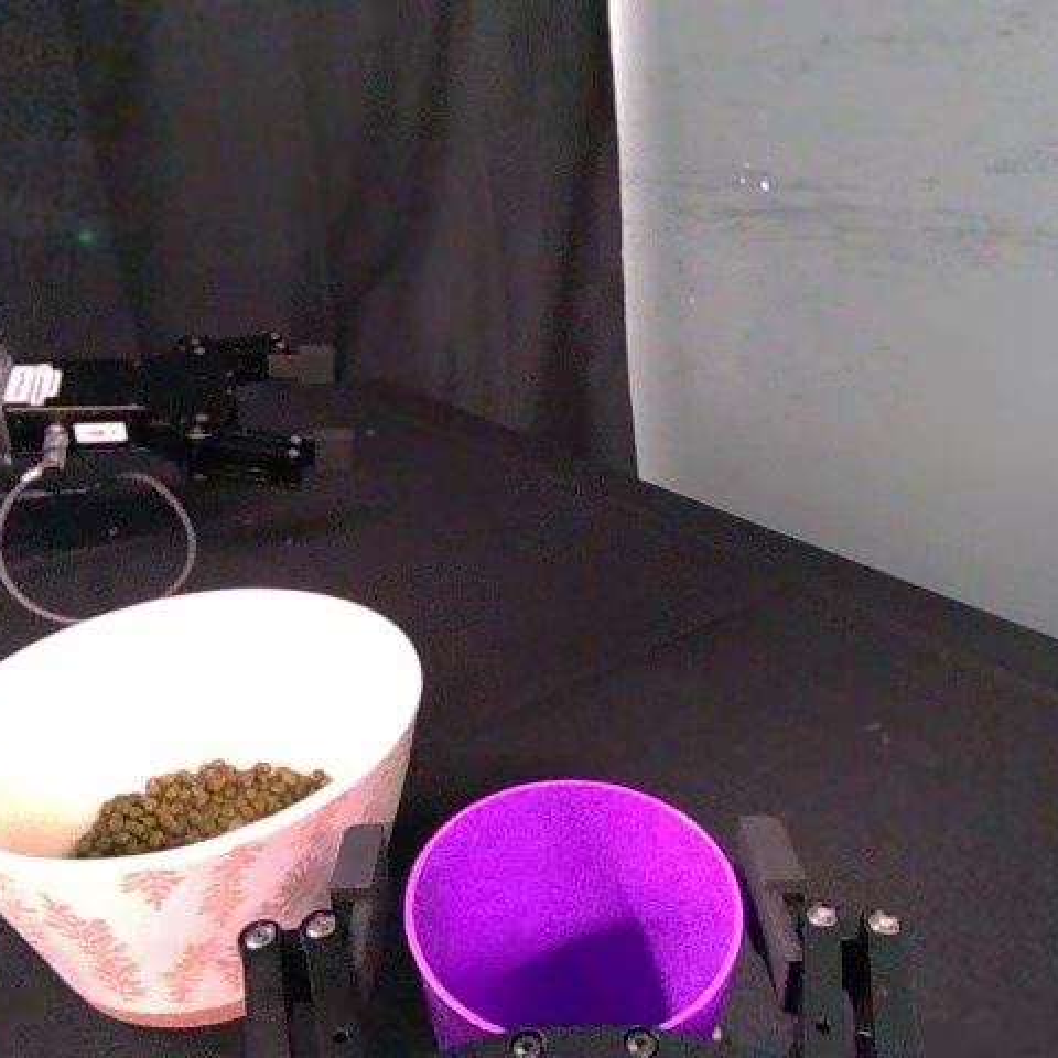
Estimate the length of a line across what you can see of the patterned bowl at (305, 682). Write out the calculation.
Real span ~ 12.8 cm
Opposite edges: (27, 942), (303, 593)
Span in the image = sqrt((303 - 27)**2 + (942 - 593)**2) = 445 px
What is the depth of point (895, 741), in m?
0.330
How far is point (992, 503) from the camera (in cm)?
69.7
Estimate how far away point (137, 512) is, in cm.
58.0
